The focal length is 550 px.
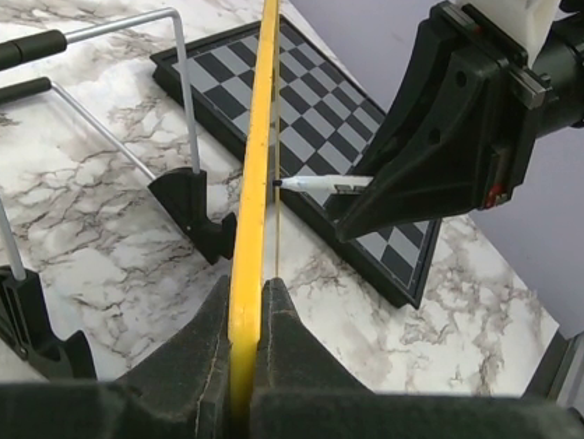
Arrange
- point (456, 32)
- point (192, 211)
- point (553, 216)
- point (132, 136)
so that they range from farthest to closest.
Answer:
point (553, 216) > point (132, 136) > point (192, 211) > point (456, 32)

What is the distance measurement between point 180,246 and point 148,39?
0.809 feet

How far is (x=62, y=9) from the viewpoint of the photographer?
1.509 ft

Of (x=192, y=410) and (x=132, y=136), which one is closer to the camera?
(x=192, y=410)

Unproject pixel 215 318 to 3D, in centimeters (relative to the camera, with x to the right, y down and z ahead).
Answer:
(-1.6, 2.0, 11.3)

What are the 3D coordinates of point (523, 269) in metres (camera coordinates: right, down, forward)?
(0.326, 0.070, 0.778)

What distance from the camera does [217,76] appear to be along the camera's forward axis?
512 mm

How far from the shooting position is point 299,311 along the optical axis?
41.2 centimetres

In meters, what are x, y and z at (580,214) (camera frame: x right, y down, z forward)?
(0.378, -0.006, 0.723)

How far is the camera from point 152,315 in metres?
0.324

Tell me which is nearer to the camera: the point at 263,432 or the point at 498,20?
the point at 263,432

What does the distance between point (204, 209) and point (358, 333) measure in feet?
0.538

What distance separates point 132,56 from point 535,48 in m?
0.350

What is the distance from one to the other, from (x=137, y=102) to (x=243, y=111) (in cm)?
10.1

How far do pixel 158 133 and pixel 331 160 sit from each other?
0.185m

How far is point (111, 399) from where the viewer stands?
1.51 inches

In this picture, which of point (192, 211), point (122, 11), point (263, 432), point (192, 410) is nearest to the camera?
point (263, 432)

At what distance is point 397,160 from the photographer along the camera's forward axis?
0.294m

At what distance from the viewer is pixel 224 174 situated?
46.1 cm

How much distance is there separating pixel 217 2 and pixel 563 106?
0.504 m

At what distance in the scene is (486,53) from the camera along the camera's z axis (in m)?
0.252

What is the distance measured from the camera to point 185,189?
1.183 ft

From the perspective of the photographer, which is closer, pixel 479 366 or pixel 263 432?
pixel 263 432
